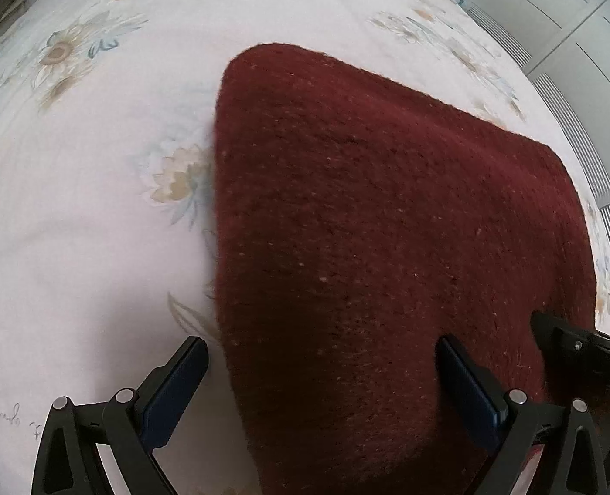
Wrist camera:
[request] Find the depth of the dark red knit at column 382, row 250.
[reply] about 10.2 cm
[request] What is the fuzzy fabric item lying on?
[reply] It is lying on a pale cloth with a floral print.
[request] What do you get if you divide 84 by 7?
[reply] 12
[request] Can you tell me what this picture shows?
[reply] A dark red, fuzzy piece of fabric lies on a pale floral cloth, with dark gripper fingers reaching in from the bottom of the view.
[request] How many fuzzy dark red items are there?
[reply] Just one
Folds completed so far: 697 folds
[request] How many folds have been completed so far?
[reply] 697 folds
